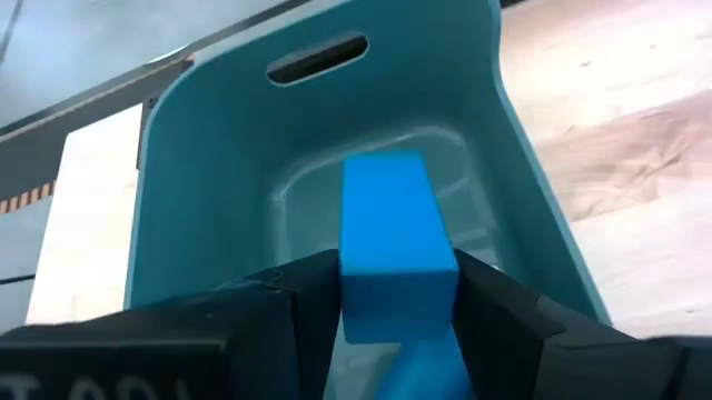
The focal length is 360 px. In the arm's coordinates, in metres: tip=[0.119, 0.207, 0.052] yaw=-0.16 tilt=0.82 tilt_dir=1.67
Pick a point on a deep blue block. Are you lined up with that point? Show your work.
Deep blue block: pixel (393, 238)
Spot straight below the gripper: (392, 266)
Error right in the picture ~ 0.003 m
Error up in the picture ~ 0.004 m
Picture right, in the arm's axes = (cos(yaw), sin(yaw)) = (cos(-0.16), sin(-0.16)) = (0.987, -0.159)
Picture up, in the arm's axes = (-sin(yaw), cos(yaw)) = (0.159, 0.987)
Move = error right * picture right + error up * picture up = 0.003 * (0.987, -0.159) + 0.004 * (0.159, 0.987) = (0.004, 0.003) m
Goal = tip + move = (0.119, 0.207) + (0.004, 0.003) = (0.123, 0.210) m
Distance to move = sqrt(0.004**2 + 0.003**2) = 0.005 m
Lined up (within 0.02 m)? 0.005 < 0.02, so yes
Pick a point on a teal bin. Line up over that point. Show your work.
Teal bin: pixel (224, 167)
Spot straight below the gripper: (392, 266)
Error right in the picture ~ -0.088 m
Error up in the picture ~ 0.063 m
Picture right, in the arm's axes = (cos(yaw), sin(yaw)) = (cos(-0.16), sin(-0.16)) = (0.987, -0.159)
Picture up, in the arm's axes = (-sin(yaw), cos(yaw)) = (0.159, 0.987)
Move = error right * picture right + error up * picture up = -0.088 * (0.987, -0.159) + 0.063 * (0.159, 0.987) = (-0.077, 0.076) m
Goal = tip + move = (0.119, 0.207) + (-0.077, 0.076) = (0.042, 0.283) m
Distance to move = sqrt((-0.077)**2 + 0.076**2) = 0.108 m
Lined up already (within 0.02 m)? 0.108 >= 0.02, so no
